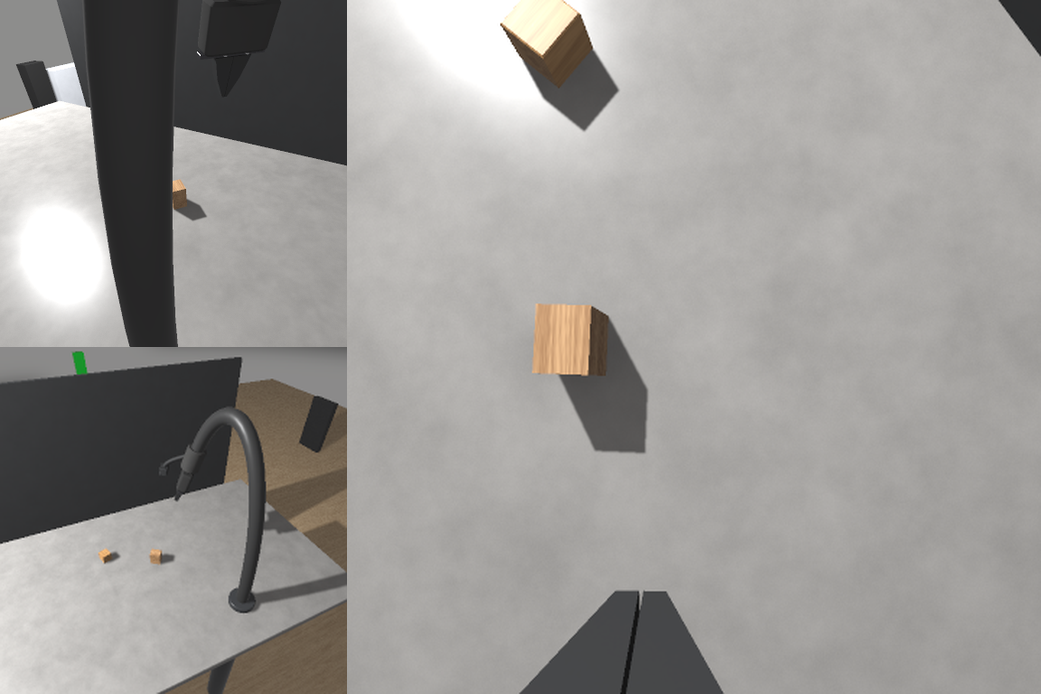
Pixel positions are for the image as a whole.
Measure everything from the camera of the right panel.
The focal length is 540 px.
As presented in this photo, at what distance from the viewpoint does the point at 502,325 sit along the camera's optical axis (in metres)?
0.36

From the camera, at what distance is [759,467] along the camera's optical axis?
343 millimetres

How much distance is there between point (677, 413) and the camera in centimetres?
34.7

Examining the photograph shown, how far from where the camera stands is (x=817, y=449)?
1.123 feet

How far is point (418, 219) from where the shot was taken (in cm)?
36.3

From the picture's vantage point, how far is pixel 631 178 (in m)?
0.36

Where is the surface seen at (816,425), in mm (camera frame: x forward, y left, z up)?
(343, -77, -50)

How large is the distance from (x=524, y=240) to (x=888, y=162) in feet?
0.80

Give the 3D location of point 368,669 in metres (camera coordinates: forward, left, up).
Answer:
(0.345, 0.208, -0.207)

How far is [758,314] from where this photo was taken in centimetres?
34.9

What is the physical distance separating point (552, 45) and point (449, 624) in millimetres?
369

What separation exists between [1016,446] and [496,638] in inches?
13.74

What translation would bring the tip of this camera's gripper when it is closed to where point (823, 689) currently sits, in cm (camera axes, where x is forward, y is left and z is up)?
(23.8, -8.9, -16.2)

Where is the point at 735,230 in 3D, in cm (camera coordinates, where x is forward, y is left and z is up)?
(35.3, -2.7, 7.6)

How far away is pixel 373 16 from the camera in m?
0.37

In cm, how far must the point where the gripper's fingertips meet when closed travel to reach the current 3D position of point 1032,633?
34.2

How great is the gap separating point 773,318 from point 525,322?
0.534 ft

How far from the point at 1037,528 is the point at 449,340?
39.1 cm

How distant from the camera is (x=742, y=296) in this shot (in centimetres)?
35.0

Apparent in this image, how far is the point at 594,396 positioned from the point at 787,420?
0.12m
